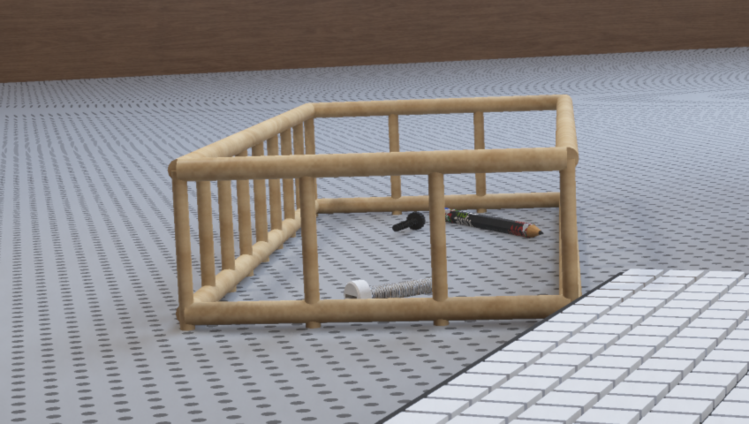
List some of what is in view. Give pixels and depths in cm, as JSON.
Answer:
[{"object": "bolt", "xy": [387, 291], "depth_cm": 80.9}]

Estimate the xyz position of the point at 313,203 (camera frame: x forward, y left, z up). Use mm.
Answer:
(763, 28, 4)

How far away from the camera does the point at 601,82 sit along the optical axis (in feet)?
9.136

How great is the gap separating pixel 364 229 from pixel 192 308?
1.104 feet

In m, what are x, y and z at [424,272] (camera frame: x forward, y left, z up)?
(0.914, -0.027, -0.033)

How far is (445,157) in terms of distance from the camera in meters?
0.751

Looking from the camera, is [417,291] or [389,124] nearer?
[417,291]

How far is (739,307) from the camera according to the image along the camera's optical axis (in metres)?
0.687

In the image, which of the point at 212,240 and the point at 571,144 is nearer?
the point at 571,144

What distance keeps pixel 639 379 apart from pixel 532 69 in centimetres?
286.1

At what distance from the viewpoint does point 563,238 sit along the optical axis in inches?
29.58

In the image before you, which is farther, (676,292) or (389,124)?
(389,124)

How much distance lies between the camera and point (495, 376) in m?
0.580

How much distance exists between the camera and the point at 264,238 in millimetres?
972

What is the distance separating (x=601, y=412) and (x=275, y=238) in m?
0.491

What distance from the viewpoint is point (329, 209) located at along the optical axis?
3.833ft

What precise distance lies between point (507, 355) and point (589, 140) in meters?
1.097

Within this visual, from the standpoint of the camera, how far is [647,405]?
0.534m
